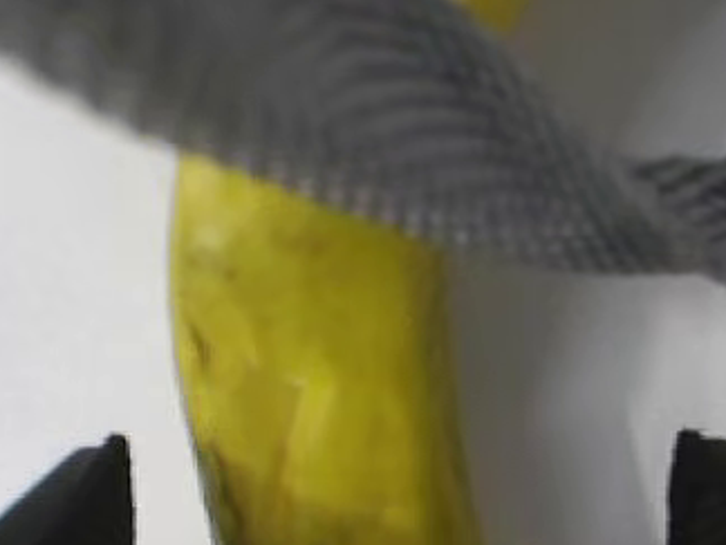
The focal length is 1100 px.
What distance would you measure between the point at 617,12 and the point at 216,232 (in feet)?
0.22

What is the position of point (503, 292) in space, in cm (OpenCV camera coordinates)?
(2.0, 0.3, 15.5)

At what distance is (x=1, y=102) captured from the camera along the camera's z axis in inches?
6.42

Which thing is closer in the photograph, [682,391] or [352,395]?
[352,395]

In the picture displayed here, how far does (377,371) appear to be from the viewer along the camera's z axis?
0.389 feet

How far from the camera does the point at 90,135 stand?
0.530 ft

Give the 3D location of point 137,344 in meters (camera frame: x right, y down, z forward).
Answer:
(-0.033, 0.011, 0.164)

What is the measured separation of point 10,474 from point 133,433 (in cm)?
2.1

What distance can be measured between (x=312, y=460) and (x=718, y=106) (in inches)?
2.94

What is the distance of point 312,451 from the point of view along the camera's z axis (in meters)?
0.12

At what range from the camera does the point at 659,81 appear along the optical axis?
149 millimetres

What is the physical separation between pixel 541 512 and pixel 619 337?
28mm

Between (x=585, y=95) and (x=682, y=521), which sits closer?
(x=682, y=521)

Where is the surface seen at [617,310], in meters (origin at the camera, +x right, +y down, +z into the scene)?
(0.036, 0.005, 0.153)

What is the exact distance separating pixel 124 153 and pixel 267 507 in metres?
0.06

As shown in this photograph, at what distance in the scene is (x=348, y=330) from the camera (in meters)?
0.12

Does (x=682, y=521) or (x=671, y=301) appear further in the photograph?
(x=671, y=301)

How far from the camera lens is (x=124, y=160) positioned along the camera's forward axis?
16.1 centimetres

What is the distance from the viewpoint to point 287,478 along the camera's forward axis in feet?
0.39

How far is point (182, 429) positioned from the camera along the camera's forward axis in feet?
0.54
